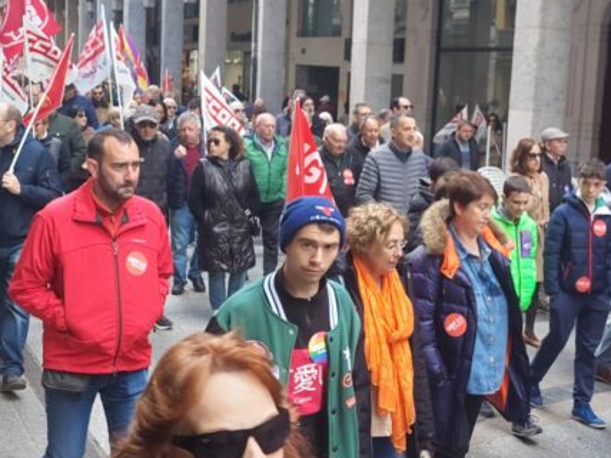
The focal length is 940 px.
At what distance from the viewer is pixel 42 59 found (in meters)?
11.4

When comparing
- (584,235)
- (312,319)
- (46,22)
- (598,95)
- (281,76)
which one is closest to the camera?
(312,319)

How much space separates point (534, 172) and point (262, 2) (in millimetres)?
11339

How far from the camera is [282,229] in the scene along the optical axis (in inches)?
137

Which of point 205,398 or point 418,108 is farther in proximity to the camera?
point 418,108

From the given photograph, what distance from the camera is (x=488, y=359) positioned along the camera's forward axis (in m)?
4.48

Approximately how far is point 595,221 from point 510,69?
12891 mm

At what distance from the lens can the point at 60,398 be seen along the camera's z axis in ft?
13.6

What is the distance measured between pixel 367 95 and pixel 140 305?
37.4 feet

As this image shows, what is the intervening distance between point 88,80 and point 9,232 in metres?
6.95

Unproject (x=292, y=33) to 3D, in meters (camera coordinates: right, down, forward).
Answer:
(-0.36, -5.72, 27.42)

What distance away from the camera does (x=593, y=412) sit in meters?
6.07

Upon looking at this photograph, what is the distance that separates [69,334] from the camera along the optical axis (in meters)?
4.11

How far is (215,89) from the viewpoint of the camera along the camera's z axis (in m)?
10.1

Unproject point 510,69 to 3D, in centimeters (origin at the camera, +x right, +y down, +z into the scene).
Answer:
(413, -323, 1856)

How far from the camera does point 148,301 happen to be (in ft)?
14.0

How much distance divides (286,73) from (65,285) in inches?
959

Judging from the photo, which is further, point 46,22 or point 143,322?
point 46,22

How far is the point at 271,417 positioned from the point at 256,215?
23.3ft

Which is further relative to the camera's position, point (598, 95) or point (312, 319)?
point (598, 95)

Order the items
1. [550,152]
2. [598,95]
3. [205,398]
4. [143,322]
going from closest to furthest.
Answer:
[205,398] → [143,322] → [550,152] → [598,95]

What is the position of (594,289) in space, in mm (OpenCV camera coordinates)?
(1951, 413, 6182)

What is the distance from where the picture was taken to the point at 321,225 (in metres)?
3.41
